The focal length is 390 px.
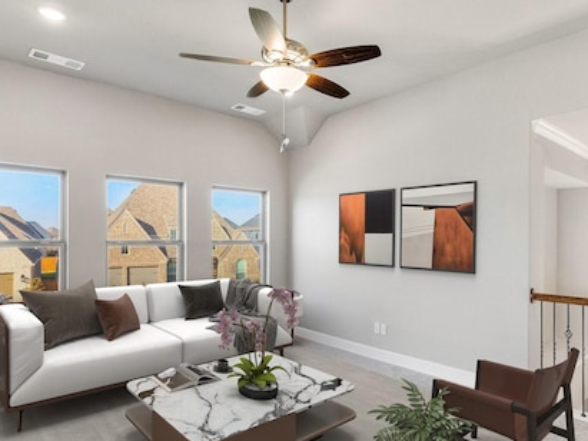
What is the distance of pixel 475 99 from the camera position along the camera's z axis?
367cm

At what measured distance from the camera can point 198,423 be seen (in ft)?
7.13

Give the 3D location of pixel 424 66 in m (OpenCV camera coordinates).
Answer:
(1.29, -1.49, 3.75)

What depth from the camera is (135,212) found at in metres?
4.83

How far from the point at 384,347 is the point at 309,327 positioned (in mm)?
1348

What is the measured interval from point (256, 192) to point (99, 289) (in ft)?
8.18

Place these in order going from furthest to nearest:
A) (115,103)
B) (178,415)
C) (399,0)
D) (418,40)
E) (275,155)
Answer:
(275,155) → (115,103) → (418,40) → (399,0) → (178,415)

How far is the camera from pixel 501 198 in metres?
3.43

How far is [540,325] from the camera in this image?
323cm

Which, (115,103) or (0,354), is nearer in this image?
(0,354)

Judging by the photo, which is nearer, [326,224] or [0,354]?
[0,354]

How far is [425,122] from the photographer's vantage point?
4.12 meters

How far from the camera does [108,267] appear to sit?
4571mm

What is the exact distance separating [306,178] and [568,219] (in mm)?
3937

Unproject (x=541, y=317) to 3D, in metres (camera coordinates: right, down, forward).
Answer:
(2.24, 0.87, 3.21)

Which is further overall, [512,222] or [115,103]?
[115,103]

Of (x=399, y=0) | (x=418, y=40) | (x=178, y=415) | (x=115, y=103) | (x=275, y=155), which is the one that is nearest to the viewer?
(x=178, y=415)

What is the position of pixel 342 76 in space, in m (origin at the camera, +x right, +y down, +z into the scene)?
(0.53, -1.49, 4.10)

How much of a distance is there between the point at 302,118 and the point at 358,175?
1.09 metres

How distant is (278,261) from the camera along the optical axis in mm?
5869

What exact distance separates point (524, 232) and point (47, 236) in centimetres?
469

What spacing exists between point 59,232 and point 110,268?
622mm

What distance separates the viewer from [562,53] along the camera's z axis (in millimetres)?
3070
